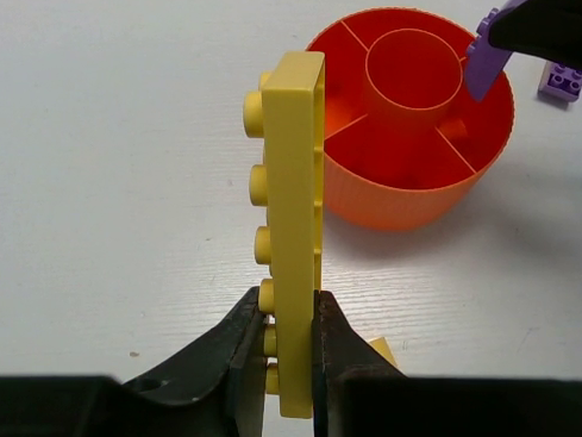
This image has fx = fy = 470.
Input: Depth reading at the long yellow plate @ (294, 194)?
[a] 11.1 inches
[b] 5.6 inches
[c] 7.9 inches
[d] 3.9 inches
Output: [d]
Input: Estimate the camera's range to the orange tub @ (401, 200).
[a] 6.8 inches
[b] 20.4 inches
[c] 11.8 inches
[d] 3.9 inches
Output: [c]
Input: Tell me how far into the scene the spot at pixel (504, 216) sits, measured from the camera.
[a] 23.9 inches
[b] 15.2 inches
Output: [b]
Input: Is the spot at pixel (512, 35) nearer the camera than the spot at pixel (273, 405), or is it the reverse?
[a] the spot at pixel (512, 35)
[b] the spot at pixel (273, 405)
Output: [a]
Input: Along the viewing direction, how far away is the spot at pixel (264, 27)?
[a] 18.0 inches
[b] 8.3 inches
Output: [a]
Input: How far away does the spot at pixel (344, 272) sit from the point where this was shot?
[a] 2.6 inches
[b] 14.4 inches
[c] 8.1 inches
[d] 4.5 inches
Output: [b]
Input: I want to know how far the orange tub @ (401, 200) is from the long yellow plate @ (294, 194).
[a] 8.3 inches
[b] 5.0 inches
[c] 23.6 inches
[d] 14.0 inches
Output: [a]
